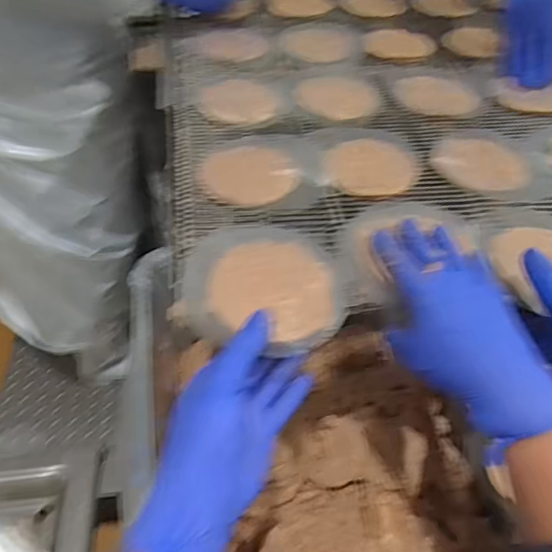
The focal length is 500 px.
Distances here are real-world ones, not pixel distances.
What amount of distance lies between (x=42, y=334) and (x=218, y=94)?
0.654 metres

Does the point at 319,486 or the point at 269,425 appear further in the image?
the point at 319,486

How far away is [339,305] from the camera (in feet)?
1.192

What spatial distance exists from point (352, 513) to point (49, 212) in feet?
1.994

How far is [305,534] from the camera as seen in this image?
493 millimetres

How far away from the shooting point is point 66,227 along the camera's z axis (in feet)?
2.650

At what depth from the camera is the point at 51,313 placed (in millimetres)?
960

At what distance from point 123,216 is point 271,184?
1.501 feet

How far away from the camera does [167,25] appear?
699mm

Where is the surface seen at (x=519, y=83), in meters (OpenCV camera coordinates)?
(0.296, -0.234, 0.611)

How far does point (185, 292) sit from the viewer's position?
1.213ft

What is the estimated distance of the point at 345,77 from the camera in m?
0.600

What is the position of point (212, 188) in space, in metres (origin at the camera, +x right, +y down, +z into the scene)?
(-0.058, -0.079, 0.454)

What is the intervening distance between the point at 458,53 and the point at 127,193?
1.776 feet

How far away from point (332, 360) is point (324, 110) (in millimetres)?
329

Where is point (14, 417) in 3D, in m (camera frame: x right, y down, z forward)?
(-0.568, 0.308, 1.091)

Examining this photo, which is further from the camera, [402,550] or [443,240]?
[402,550]

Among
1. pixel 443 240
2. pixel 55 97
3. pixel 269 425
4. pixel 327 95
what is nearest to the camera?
pixel 269 425

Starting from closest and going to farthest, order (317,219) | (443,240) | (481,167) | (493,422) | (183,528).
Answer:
(183,528) → (493,422) → (443,240) → (317,219) → (481,167)

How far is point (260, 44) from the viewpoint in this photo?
0.658 m

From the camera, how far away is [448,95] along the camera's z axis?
58.0 cm

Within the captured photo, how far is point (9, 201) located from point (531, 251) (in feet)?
2.357

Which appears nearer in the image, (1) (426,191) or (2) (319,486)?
(1) (426,191)
